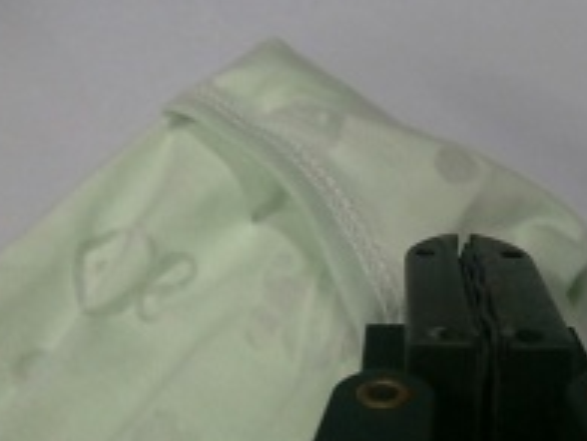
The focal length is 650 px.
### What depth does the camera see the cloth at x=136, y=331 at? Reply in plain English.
Measured from the camera, the cloth at x=136, y=331 is 110 mm away.

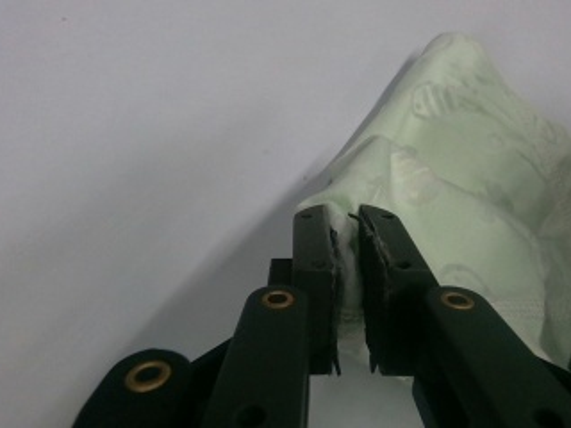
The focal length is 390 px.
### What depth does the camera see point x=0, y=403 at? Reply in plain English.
Measured from the camera, point x=0, y=403 is 116 mm away.

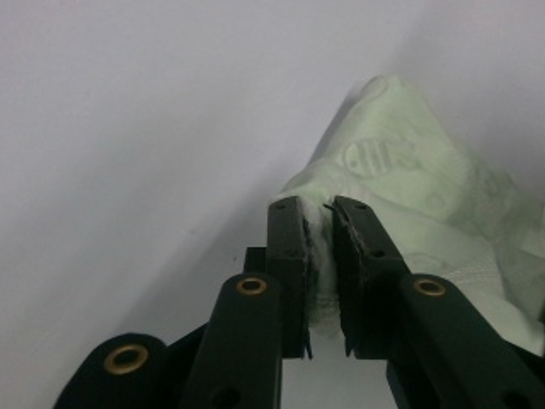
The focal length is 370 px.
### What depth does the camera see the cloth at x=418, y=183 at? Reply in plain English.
Measured from the camera, the cloth at x=418, y=183 is 160 mm away.

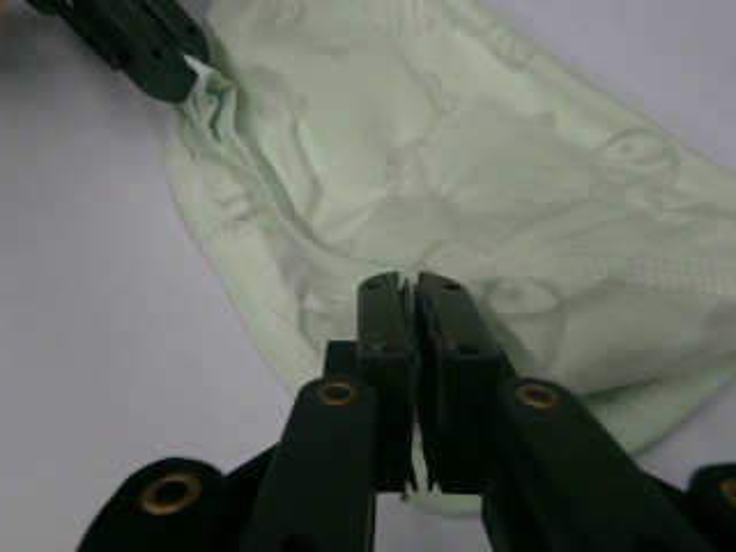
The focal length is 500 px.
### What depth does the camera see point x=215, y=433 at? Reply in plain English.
Measured from the camera, point x=215, y=433 is 133 mm away.

